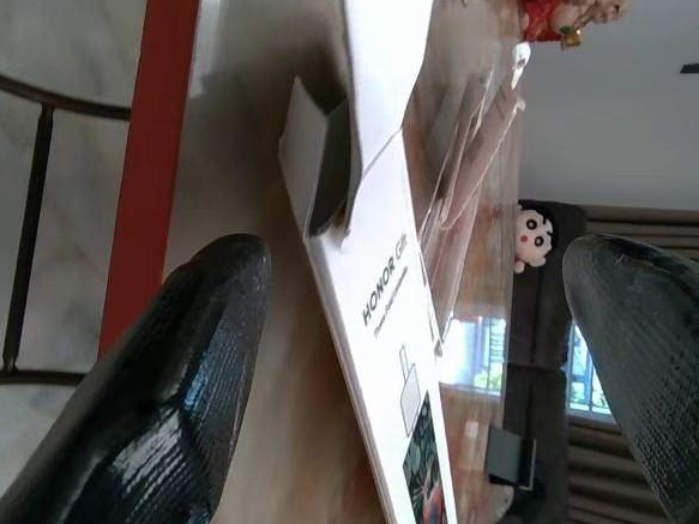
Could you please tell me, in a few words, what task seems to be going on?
Handling an open box
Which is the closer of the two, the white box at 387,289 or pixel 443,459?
white box at 387,289
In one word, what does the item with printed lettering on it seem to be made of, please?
Cardboard
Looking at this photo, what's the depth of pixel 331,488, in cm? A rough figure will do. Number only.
19
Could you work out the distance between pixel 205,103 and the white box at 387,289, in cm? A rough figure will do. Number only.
7
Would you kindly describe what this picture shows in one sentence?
Two dark gripper fingers are on either side of an open white box printed with "HONOR" on a table, with a cartoon-faced figure and a window's light in the background.
